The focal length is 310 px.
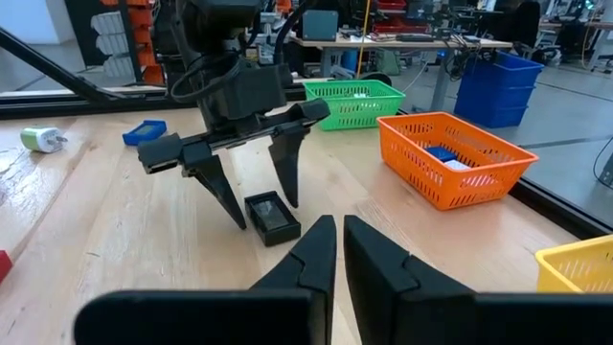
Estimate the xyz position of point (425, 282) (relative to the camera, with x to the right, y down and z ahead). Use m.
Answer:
(0.023, 0.022, 0.061)

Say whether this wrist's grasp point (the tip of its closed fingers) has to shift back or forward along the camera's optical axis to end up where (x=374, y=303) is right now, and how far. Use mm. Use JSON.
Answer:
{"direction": "back", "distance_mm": 38}

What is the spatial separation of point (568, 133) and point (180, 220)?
355.5 centimetres

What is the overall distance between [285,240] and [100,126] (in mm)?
414

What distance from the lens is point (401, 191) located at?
0.361 m

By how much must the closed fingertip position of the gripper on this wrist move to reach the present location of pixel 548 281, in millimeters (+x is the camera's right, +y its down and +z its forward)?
(136, 48, 80)

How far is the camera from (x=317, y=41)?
205.1 centimetres

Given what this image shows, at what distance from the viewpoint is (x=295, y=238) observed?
0.935ft

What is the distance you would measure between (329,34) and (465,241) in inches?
80.54

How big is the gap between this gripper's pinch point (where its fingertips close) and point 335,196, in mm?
239

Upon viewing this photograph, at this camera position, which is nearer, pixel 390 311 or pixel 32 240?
pixel 390 311

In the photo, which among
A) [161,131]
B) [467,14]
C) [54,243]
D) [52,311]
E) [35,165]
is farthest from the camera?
[467,14]

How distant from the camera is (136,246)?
270mm

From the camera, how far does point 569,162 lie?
229.7 cm

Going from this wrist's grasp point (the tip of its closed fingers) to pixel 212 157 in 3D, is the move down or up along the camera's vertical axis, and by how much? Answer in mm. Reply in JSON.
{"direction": "up", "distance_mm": 32}

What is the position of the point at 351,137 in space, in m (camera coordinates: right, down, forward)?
(0.068, -0.057, 0.496)

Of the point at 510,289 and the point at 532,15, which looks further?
the point at 532,15

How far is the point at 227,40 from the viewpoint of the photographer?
0.255 meters

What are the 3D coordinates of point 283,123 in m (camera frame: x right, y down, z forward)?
(-0.025, -0.049, 0.307)

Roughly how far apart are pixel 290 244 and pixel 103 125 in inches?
16.40

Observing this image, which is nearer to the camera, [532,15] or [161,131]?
[161,131]

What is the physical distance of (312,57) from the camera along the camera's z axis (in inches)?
120.83

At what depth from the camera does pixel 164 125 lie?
18.89 inches

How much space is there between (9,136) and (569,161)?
3033 mm

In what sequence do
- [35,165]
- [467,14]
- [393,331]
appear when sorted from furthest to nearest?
[467,14] > [35,165] > [393,331]

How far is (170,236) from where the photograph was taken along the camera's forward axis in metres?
0.282

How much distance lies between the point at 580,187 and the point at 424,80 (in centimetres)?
227.4
